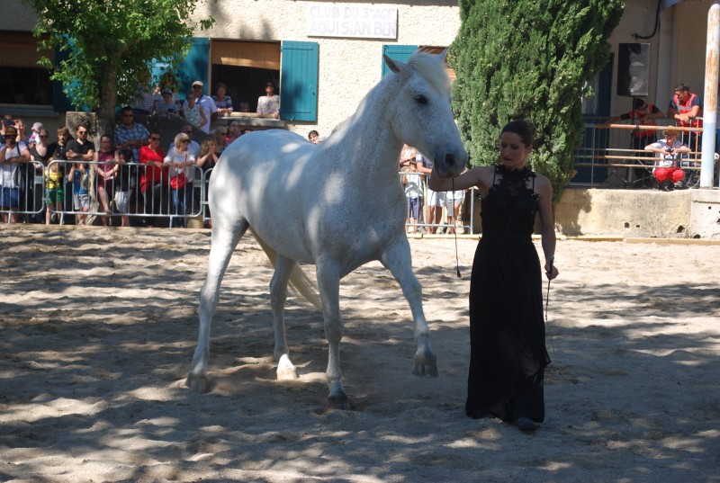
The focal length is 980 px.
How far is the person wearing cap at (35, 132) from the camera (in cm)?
1539.8
